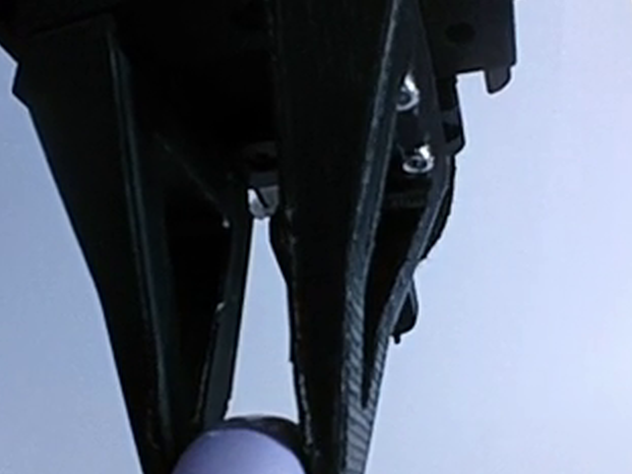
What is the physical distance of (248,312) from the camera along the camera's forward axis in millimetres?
701

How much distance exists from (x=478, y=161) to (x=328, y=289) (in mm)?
724

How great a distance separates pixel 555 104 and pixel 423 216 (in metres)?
0.77

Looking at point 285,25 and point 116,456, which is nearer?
point 285,25

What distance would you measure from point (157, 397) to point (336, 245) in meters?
0.03

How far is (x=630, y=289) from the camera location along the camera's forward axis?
808 millimetres

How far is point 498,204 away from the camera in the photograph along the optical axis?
782mm

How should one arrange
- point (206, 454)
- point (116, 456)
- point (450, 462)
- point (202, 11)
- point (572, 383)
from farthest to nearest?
point (572, 383)
point (450, 462)
point (116, 456)
point (202, 11)
point (206, 454)

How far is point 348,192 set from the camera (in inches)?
3.57

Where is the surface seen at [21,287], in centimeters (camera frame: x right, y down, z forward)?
(-29.2, 5.2, 64.3)

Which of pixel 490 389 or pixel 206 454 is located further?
pixel 490 389

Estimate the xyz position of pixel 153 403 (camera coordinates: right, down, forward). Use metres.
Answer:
(-0.023, 0.024, 0.096)

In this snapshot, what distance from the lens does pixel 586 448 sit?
0.76 metres

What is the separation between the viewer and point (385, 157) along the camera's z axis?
96 mm

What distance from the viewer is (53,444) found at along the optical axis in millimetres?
625

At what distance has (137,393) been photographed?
9.6cm

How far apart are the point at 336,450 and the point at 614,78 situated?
35.42 inches

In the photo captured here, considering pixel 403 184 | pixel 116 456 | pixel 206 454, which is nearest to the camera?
pixel 206 454

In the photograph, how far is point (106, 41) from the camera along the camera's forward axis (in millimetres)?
100

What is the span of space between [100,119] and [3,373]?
61.1 cm

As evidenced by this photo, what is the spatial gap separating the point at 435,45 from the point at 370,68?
45mm

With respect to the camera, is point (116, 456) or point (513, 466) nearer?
point (116, 456)

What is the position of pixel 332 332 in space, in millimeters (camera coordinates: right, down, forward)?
(2, 12, 90)
